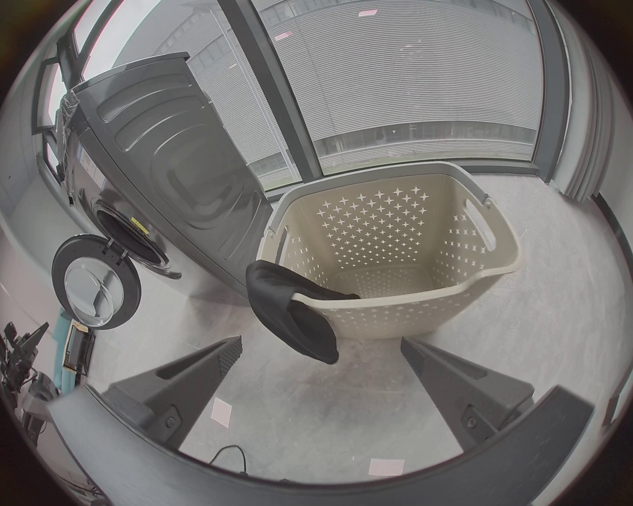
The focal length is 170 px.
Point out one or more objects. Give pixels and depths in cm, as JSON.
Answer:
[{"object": "garment", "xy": [291, 310], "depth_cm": 20.0}]

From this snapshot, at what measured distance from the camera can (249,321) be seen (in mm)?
606

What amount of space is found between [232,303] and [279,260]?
0.444 meters

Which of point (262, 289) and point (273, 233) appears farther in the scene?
point (273, 233)

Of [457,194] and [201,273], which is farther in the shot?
[201,273]

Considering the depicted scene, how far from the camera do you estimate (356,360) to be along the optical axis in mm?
420

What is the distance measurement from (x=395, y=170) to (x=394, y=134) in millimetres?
658

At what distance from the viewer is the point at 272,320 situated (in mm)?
220

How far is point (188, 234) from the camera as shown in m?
0.346

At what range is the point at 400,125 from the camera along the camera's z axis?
67.7 cm

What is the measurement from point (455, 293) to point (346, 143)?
2.948 feet

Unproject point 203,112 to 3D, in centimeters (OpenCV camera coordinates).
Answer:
(-33.2, -41.0, 35.4)

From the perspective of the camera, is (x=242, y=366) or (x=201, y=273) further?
(x=242, y=366)

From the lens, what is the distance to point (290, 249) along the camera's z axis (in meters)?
0.362

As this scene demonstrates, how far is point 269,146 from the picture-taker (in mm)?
855

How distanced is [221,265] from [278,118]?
644mm

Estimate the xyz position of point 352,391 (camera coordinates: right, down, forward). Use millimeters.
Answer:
(94, 369, 370)

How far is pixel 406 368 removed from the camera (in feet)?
1.192
